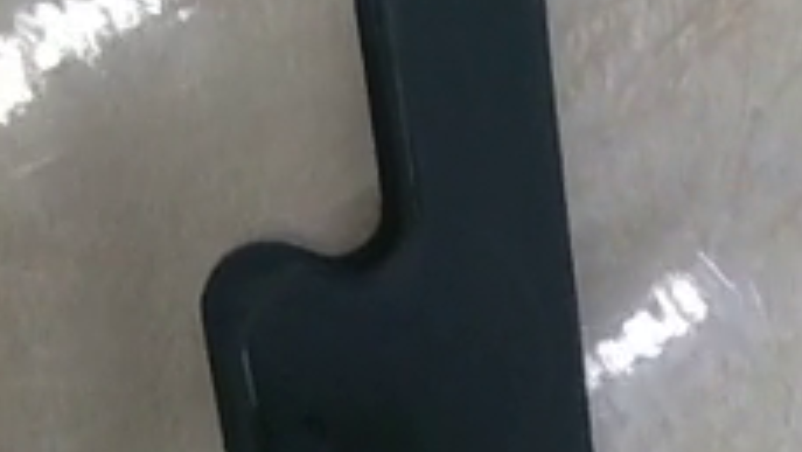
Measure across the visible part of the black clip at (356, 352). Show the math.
Actual size ≈ 4.3 cm
Opposite edges: (216, 368), (574, 329)
Size in pixels = √((574 - 216)² + (368 - 329)²) = 360 px
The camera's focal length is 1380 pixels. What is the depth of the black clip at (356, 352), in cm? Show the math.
Depth = focal length × actual size / size in pixels = 1380 × 4.3 / 360 = 16.5 cm
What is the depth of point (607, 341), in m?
0.174
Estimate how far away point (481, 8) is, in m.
0.155
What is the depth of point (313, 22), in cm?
15.9
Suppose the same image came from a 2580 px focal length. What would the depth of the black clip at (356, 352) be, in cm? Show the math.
Depth = focal length × actual size / size in pixels = 2580 × 4.3 / 360 = 30.8 cm
